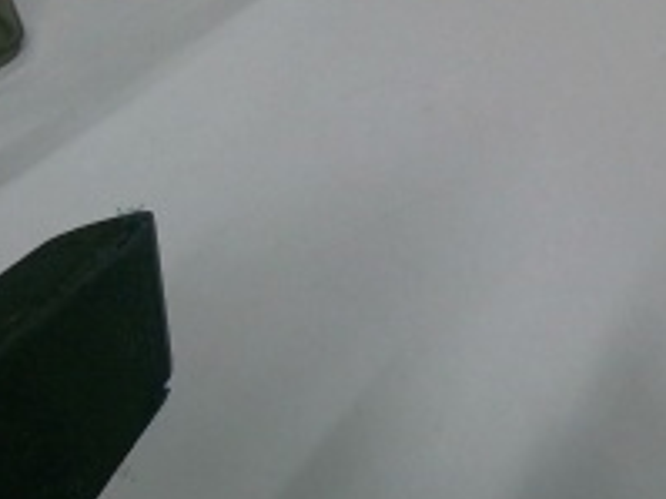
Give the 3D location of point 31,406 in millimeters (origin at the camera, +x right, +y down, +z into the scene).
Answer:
(-27, 14, 72)

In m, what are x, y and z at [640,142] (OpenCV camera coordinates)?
(0.078, -0.027, 0.172)

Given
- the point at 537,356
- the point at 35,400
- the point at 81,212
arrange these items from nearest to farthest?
the point at 35,400, the point at 537,356, the point at 81,212

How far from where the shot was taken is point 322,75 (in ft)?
0.608

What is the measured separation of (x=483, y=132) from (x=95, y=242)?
115mm

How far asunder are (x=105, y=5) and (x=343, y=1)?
63 millimetres

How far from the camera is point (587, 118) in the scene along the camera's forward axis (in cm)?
17.7

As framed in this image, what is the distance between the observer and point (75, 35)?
0.193 meters

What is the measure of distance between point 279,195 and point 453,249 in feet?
0.133

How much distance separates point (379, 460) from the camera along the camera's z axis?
132 millimetres

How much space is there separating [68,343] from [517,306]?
0.096 metres

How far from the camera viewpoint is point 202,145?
0.173 meters

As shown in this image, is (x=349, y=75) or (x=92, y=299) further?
(x=349, y=75)

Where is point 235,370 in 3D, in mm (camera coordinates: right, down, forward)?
(-17, 22, 143)

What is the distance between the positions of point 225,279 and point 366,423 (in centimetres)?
4.2

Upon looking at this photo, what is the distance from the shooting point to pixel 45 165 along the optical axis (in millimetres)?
170

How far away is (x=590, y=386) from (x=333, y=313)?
2.08 inches

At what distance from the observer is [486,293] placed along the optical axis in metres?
0.150

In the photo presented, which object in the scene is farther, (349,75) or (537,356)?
(349,75)

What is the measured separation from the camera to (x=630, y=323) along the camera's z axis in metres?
0.145

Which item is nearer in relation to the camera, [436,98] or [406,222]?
[406,222]

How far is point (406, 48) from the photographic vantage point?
19.1 centimetres

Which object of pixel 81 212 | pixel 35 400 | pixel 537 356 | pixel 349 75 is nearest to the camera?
pixel 35 400
